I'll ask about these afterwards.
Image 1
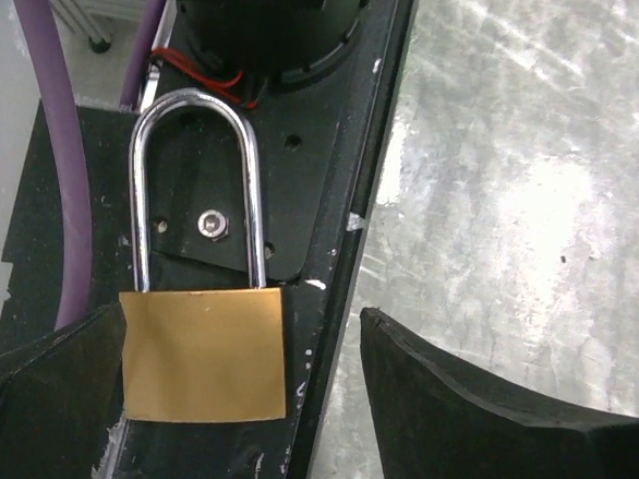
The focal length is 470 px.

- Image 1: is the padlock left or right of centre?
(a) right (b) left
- b
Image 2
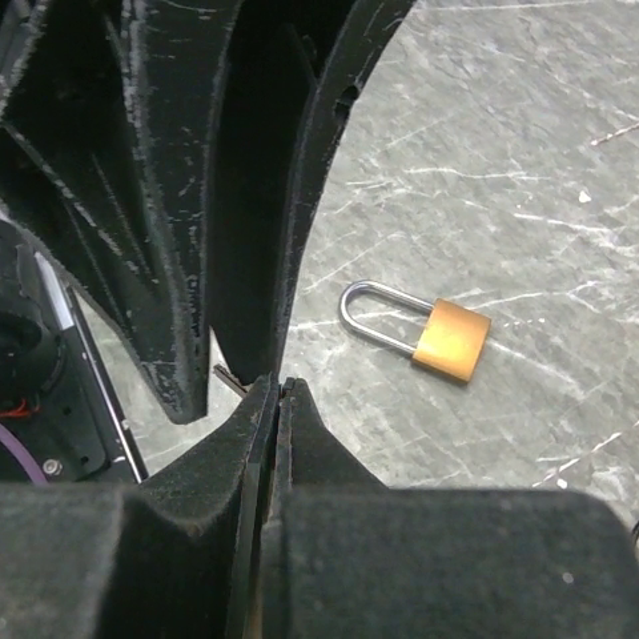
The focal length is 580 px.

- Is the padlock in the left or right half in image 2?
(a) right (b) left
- a
